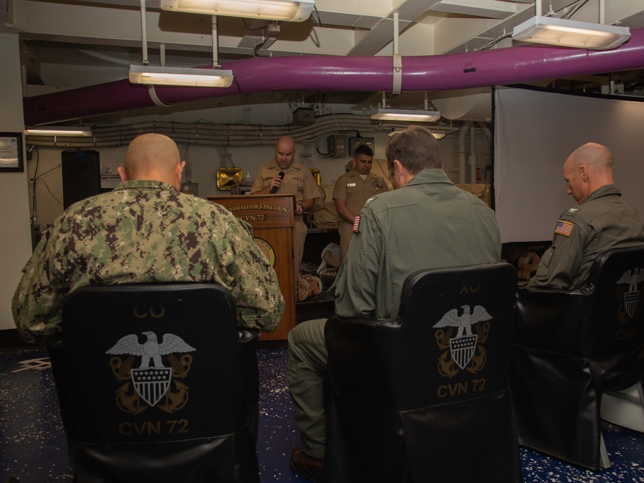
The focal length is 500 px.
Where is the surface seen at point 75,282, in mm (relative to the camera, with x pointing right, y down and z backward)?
(-708, 117, -1452)

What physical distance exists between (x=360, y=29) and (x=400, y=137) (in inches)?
162

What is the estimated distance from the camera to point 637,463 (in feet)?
7.33

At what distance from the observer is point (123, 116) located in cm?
791

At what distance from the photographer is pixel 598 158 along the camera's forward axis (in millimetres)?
2463

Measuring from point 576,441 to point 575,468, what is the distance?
0.12 m

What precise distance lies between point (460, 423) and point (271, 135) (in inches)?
287

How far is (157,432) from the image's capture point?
1371 mm

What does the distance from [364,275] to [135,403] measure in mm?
786

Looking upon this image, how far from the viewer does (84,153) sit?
635 cm

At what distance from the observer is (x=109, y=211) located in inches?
57.5

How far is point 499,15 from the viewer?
4.58m

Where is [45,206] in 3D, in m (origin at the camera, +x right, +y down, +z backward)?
(-4.37, -0.56, -7.99)

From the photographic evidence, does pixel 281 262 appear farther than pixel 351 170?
No

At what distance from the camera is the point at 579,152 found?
2.53 meters

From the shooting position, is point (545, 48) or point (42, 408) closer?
point (42, 408)

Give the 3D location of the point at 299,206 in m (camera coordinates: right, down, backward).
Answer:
(-0.22, -0.35, -4.91)

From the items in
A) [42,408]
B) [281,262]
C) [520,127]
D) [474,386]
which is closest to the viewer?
[474,386]

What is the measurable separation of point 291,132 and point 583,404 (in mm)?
6921

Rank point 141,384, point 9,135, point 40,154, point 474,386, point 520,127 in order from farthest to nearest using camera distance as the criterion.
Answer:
1. point 40,154
2. point 520,127
3. point 9,135
4. point 474,386
5. point 141,384

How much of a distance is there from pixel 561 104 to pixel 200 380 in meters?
5.81

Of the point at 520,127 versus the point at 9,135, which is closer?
the point at 9,135

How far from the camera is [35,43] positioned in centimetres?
625
